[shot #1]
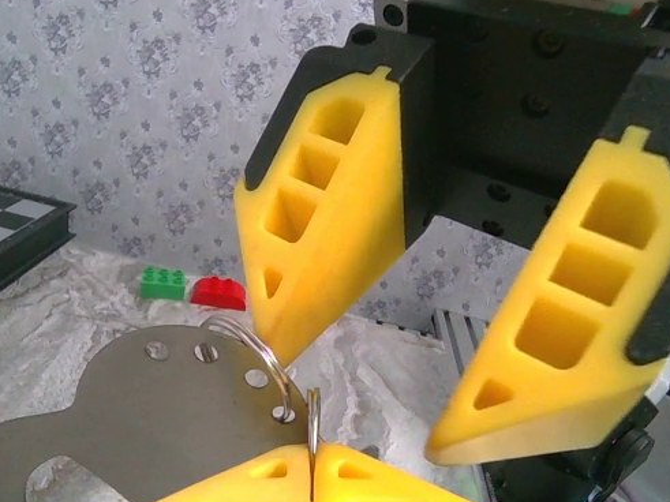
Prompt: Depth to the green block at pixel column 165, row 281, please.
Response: 23.0 in

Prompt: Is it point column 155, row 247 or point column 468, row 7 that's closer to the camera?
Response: Point column 468, row 7

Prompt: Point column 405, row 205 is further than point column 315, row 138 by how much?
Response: 1.1 in

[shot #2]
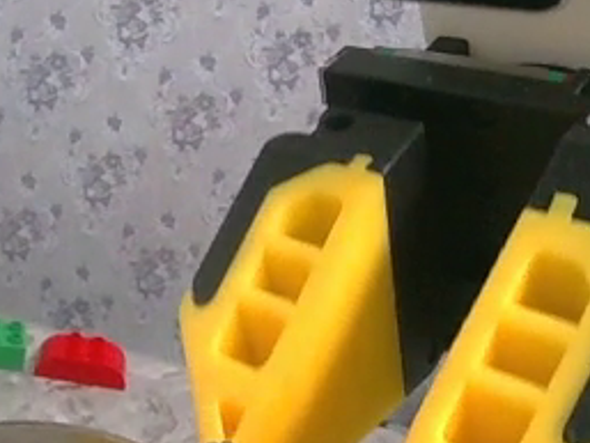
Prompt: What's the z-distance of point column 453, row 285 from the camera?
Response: 7.6 in

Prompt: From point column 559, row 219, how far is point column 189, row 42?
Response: 21.9 in

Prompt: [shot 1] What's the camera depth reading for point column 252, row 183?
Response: 4.7 in

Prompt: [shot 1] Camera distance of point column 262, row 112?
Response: 25.7 in

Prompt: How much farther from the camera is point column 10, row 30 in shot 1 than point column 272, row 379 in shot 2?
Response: 19.0 in

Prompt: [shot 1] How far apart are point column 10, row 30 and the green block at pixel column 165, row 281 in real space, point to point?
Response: 14.3 in

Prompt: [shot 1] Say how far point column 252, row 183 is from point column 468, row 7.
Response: 2.4 in

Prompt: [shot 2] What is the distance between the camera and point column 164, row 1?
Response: 26.0 in

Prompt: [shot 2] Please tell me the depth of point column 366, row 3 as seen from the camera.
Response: 25.9 in

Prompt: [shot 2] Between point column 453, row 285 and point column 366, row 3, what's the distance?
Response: 19.5 in

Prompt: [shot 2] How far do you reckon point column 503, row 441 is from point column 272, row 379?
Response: 1.4 in

